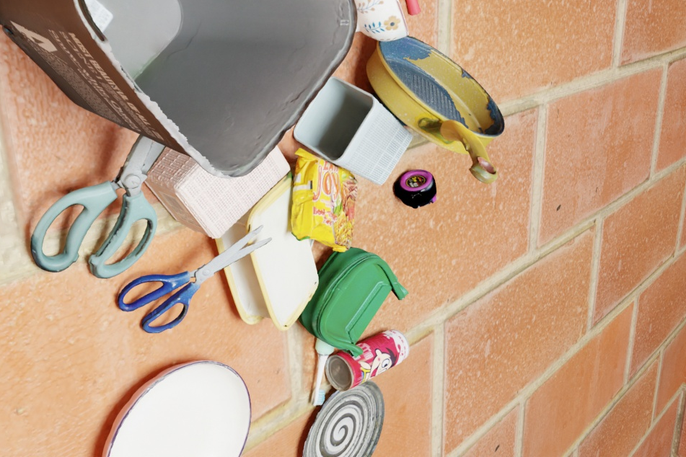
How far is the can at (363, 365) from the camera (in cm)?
96.9
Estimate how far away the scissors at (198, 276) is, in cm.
69.3
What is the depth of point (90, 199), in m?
0.59
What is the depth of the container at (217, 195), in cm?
67.7
